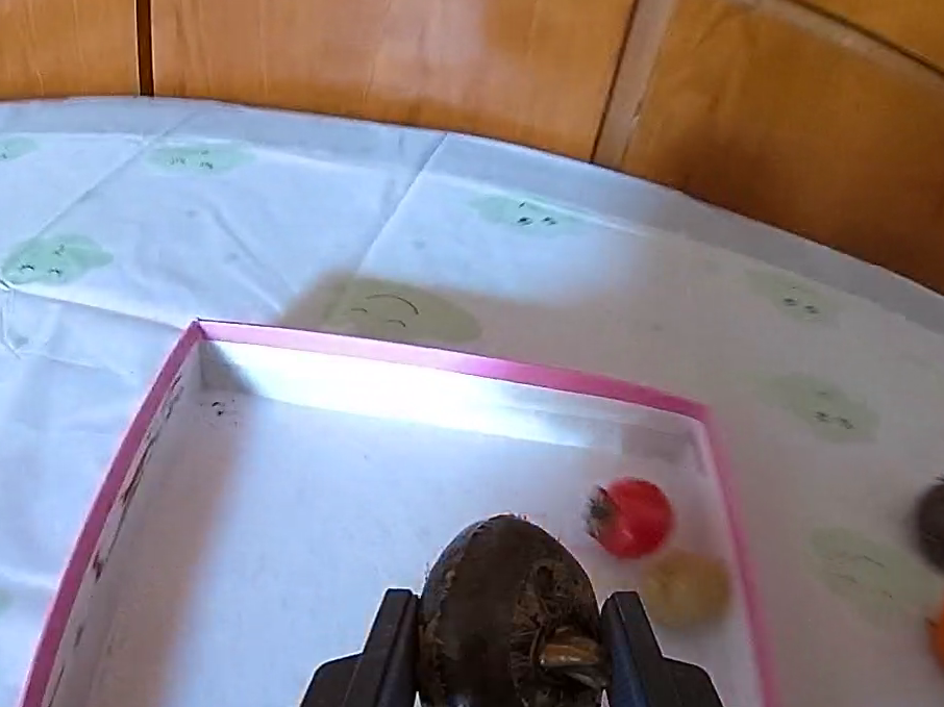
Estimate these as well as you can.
Q: In a selfie-style mirrored version of this photo, is the red tomato at 635,518 on the right side?
A: No.
Q: In the camera image, the dark brown round fruit at 510,646 is present on which side of the small tan fruit at 687,588: right or left?
A: Left.
Q: If you stood in front of the camera looking at it, would the small tan fruit at 687,588 be on your right?
A: No.
Q: After spinning the image a half circle, would the red tomato at 635,518 lie left or right of centre?
A: Left.
